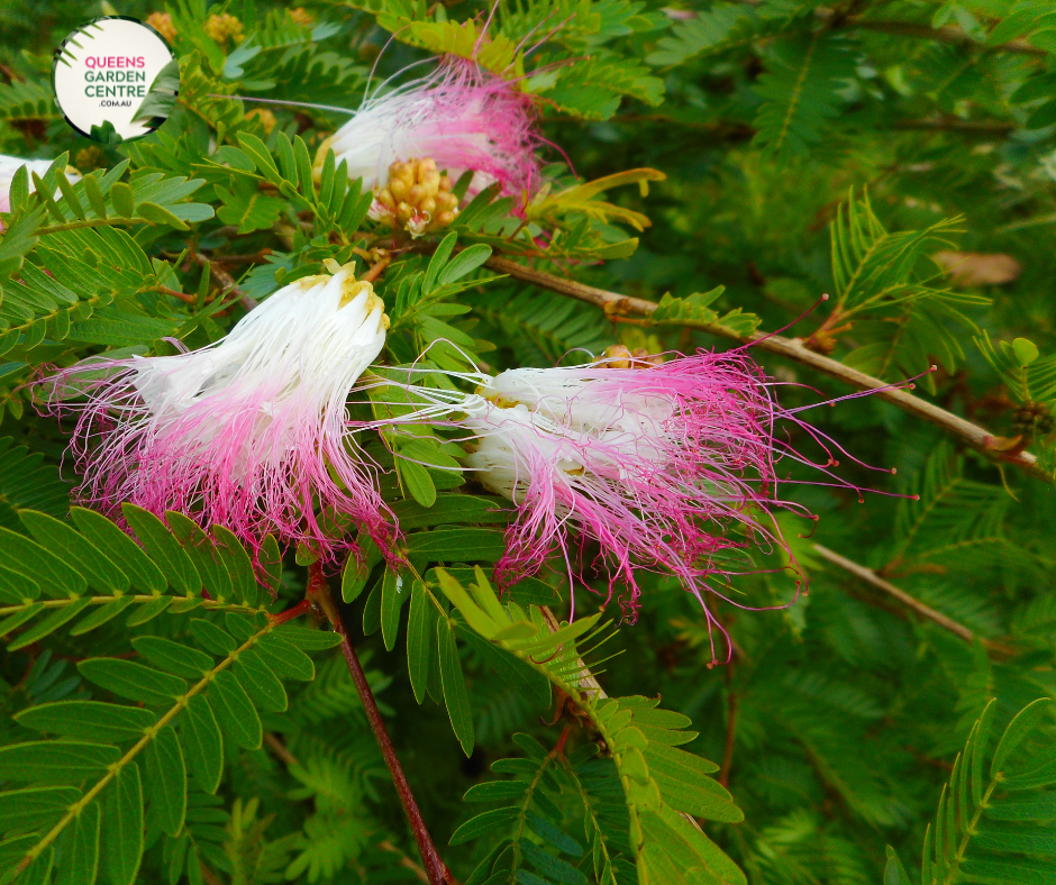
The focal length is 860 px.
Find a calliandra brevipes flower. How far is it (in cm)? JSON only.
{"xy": [634, 466], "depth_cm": 8.7}
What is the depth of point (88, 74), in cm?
10.7
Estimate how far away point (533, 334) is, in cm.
12.0
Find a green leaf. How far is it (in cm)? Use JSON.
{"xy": [88, 720], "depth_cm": 7.1}
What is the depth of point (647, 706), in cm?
8.0
